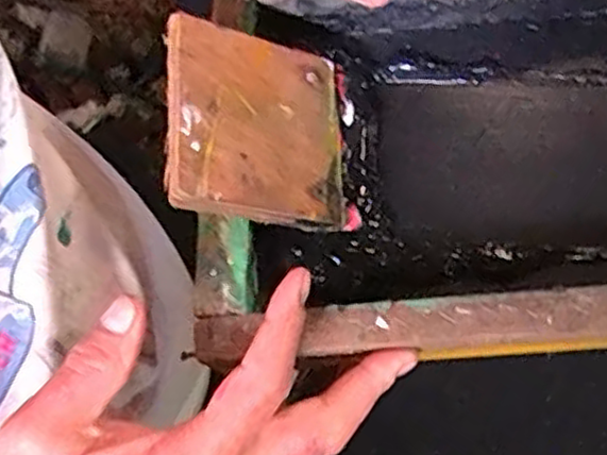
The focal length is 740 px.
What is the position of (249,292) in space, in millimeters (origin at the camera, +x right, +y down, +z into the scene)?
(-25, 32, 373)

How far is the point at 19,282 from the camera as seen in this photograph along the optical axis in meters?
0.347

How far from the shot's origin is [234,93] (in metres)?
0.385

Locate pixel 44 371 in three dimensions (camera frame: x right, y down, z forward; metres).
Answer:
(-0.112, 0.064, 0.347)

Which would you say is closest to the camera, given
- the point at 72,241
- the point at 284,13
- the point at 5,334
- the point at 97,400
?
the point at 97,400

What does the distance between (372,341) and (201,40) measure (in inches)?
6.75

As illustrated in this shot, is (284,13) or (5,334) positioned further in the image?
(284,13)

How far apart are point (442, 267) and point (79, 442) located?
7.75 inches

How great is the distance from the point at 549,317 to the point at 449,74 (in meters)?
0.169

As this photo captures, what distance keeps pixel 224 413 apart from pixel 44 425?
0.215 feet

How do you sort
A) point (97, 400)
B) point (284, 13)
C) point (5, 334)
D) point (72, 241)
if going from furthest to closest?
point (284, 13) > point (72, 241) > point (5, 334) > point (97, 400)

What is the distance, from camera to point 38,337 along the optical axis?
34.8 centimetres

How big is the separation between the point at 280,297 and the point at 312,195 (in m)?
0.085

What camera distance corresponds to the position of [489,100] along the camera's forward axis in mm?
429

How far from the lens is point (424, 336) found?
344 mm

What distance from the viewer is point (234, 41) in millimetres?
393

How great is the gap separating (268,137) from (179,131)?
47 mm

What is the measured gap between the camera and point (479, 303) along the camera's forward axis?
342mm

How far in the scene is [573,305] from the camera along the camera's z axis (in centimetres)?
33.0

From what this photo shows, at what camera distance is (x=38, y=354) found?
34.7 centimetres

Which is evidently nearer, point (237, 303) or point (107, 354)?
point (107, 354)

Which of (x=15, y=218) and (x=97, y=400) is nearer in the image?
(x=97, y=400)

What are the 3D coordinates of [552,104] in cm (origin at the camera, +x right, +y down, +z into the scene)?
(14.6, -7.2, 41.8)
